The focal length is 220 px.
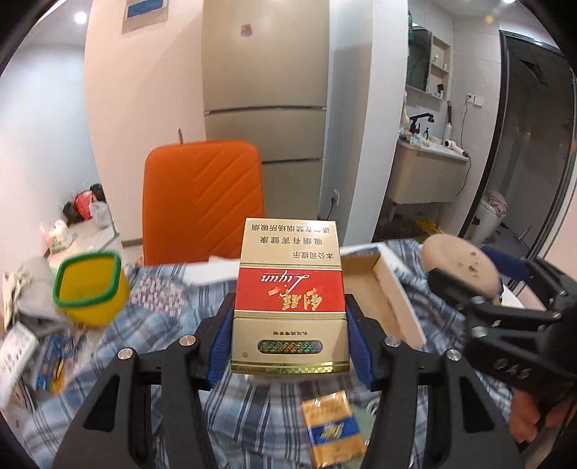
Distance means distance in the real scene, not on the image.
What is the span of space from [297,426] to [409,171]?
140.6cm

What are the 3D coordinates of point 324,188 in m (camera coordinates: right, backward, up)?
(0.279, -1.610, 0.388)

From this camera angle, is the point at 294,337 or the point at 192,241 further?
the point at 192,241

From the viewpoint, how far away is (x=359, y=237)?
1.448 meters

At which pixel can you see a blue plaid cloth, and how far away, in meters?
(162, 324), 0.264 meters

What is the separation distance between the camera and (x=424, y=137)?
4.735 feet

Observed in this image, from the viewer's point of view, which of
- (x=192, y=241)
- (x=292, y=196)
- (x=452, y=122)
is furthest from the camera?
(x=452, y=122)

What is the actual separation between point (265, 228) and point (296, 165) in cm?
90.2

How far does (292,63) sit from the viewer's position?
670 mm

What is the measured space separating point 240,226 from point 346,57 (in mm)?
1191

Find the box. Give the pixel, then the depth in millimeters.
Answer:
[382, 292], 353 millimeters

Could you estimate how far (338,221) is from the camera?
58.18 inches

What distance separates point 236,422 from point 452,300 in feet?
0.815

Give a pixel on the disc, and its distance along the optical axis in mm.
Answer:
(458, 267), 127 mm

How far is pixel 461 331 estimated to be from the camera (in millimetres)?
251

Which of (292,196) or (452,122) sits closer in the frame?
(292,196)

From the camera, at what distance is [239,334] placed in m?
0.092

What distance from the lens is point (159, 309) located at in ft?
0.932

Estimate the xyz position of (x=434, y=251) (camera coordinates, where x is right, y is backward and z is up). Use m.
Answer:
(0.114, -0.146, -0.009)

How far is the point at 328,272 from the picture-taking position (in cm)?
11.3
